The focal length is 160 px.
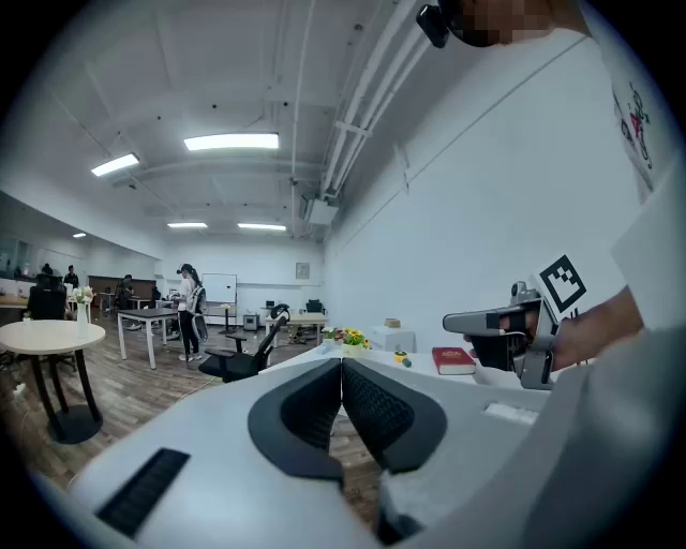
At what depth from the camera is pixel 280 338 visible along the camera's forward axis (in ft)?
13.376

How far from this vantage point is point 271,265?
209.67 inches

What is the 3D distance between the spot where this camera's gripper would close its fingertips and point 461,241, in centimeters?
115.5

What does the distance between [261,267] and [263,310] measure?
4.790ft

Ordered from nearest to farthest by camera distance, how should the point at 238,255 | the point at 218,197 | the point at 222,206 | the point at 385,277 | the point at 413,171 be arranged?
the point at 413,171
the point at 385,277
the point at 218,197
the point at 222,206
the point at 238,255

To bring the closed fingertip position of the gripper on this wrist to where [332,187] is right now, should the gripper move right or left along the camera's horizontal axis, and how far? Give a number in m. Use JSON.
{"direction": "left", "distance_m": 0.174}

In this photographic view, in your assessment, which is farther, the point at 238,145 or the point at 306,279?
the point at 306,279

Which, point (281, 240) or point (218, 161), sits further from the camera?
point (281, 240)

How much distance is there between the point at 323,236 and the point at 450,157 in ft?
16.340

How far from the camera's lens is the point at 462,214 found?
89.2cm

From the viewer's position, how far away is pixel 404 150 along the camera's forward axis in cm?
140.6

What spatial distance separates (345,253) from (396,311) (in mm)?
1971

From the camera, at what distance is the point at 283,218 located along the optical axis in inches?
180.76

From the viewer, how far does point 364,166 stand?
93.37 inches

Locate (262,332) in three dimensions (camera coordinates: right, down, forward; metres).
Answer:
(-2.421, 1.633, 4.466)

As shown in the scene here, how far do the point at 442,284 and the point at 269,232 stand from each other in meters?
5.480

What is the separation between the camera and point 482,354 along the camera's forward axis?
167 millimetres

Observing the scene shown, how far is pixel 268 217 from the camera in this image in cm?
442.5

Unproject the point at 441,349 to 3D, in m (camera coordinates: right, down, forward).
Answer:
(0.601, 0.431, 0.861)

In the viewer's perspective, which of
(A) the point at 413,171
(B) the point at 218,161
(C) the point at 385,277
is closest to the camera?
(A) the point at 413,171

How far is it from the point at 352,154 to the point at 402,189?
2.744 feet

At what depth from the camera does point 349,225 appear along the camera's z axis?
3.095 m

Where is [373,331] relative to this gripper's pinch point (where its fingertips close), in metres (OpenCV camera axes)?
(0.262, 0.412, 1.260)

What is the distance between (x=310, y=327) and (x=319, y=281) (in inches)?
66.21

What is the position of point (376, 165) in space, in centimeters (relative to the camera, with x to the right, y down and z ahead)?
(48.0, -159.9, 200.0)

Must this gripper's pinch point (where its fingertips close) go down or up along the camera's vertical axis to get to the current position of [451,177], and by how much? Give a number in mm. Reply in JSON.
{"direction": "up", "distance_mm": 787}

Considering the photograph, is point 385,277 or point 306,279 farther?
point 306,279
